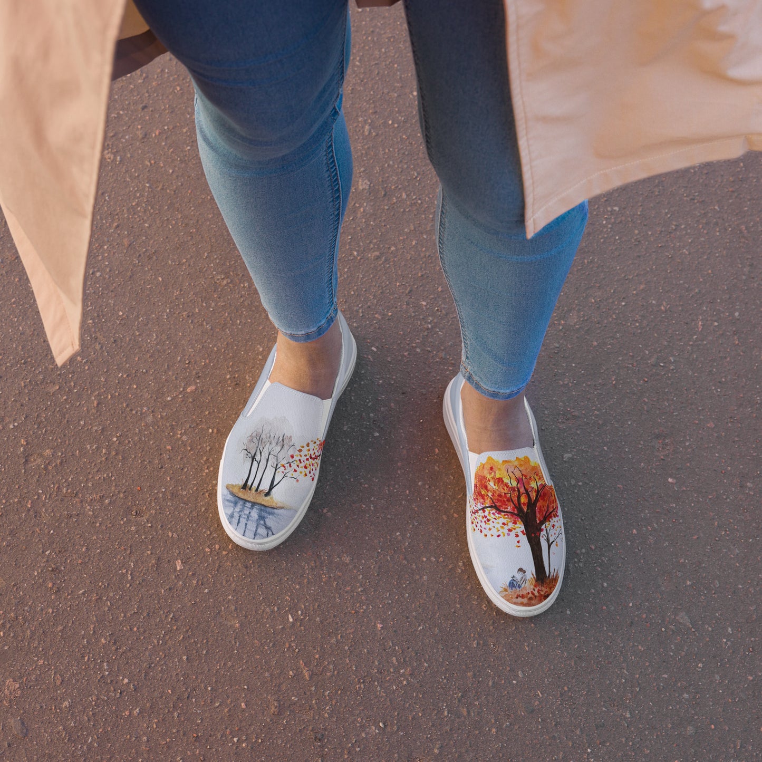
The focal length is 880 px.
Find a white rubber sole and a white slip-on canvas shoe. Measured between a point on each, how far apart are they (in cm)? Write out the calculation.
White rubber sole: pixel (462, 455), depth ≈ 86.2 cm
White slip-on canvas shoe: pixel (509, 517), depth ≈ 82.1 cm
Offset across the image ≈ 6.7 cm
Depth offset = 86.2 − 82.1 = 4.1 cm
Total distance = √(offset across the image² + depth offset²) = √(6.7² + 4.1²) = 7.9 cm
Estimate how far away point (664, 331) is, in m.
0.941
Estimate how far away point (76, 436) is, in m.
0.907
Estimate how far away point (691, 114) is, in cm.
53.8
